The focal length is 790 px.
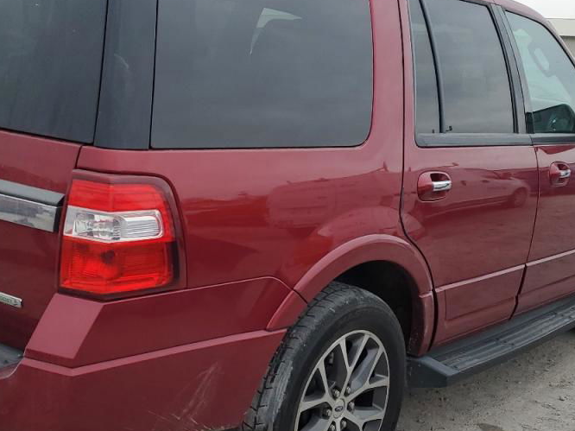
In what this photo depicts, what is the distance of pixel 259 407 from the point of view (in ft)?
7.92

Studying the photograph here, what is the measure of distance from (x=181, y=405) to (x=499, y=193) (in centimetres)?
173

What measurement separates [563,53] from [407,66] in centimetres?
167

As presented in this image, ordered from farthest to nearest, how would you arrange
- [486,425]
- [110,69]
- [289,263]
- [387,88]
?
[486,425], [387,88], [289,263], [110,69]

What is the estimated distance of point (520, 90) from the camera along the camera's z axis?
362 cm

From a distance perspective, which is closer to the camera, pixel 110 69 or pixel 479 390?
pixel 110 69

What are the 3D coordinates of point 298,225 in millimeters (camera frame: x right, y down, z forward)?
(31, 29, 2370)

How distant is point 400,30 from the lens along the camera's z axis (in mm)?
2900

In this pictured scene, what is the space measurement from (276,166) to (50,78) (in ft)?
2.25

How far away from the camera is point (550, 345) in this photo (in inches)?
194

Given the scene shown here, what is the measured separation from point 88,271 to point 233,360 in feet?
1.79

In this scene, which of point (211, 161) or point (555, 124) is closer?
point (211, 161)

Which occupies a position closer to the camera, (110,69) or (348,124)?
(110,69)

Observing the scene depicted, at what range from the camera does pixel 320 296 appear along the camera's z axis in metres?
2.60

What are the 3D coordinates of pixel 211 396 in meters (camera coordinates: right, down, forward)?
(-0.22, 0.52, 2.24)

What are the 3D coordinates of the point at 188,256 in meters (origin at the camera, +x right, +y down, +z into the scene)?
(-0.26, 0.11, 2.07)

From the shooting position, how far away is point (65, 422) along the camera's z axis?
1945mm

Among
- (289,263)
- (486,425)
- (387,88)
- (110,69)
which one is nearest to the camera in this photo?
(110,69)

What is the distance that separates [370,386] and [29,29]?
1.67 meters

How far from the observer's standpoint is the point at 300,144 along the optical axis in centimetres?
243

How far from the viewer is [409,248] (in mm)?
2860

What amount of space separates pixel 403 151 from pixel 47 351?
4.78 ft

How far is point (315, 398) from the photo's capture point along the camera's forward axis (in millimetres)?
2643
